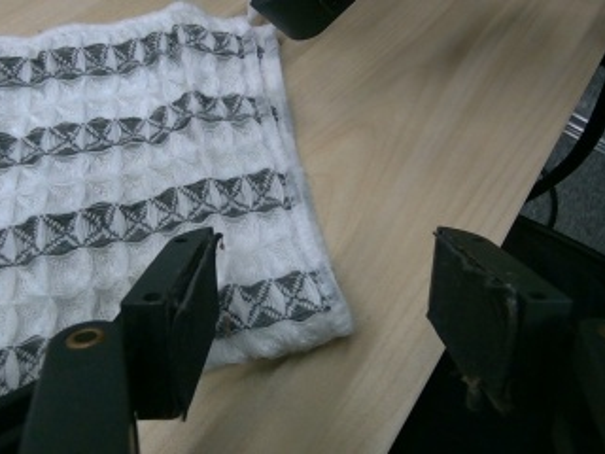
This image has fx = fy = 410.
Can you tell how much farther the camera is from pixel [250, 19] than from the towel at [80, 190] in centimetres?
=> roughly 5 cm
Does pixel [365, 209] sit beyond the 8 cm mark from the camera?
=> yep
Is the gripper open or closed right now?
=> It's open.
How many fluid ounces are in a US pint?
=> 16 US fluid ounces
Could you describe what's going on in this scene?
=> A white cloth with dark patterned stripes lies on a light wood-grain table, with one of its corners between the dark jaws of a gripper. Past the table's edge there is a dark cable and a patch of grey floor.
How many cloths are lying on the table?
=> There is one cloth on the table.
what depth is pixel [492, 159] at
Report lengths in centimetres.
=> roughly 16 cm
